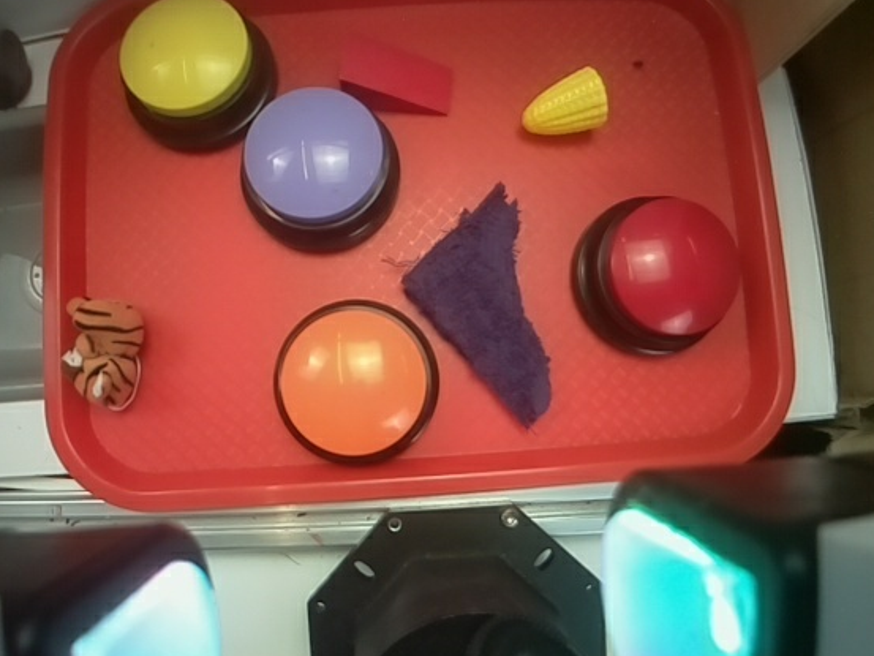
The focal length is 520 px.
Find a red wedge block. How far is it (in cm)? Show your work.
Position in the image: (397, 78)
Edge pixels: (342, 62), (449, 100)
Apparent span = √((449 − 342)² + (100 − 62)²) = 114 px
True span ≈ 6.4 cm
Depth = focal length × true span ÷ apparent span = 520 × 6.4 ÷ 114 = 29.2 cm
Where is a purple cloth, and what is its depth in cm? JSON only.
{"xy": [484, 299], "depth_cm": 28.2}
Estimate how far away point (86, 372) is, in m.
0.268
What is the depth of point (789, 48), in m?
0.263
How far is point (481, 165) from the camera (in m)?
0.298
